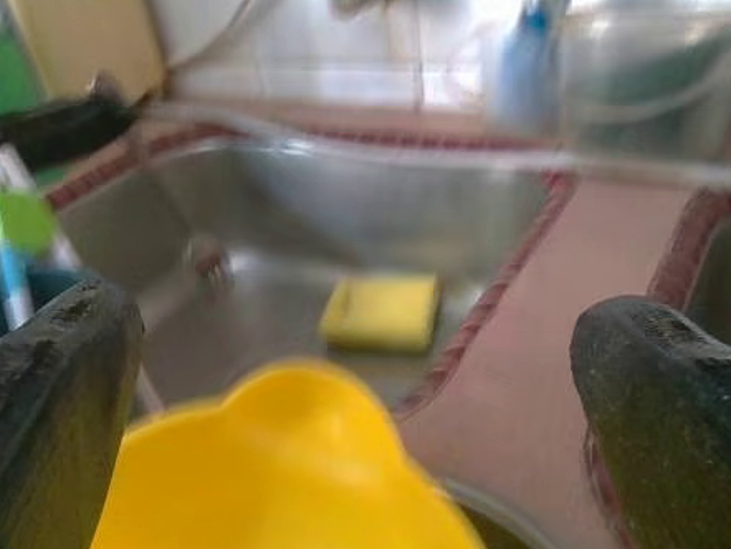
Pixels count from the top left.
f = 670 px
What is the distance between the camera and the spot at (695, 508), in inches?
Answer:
~2.9 inches
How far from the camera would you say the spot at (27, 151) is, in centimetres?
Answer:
~30.2 centimetres
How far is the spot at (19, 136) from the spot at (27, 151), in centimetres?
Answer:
~0.8 centimetres
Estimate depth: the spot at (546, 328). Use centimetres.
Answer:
~33.0 centimetres
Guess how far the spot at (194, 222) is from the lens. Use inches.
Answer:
~26.7 inches
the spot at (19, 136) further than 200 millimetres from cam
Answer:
yes
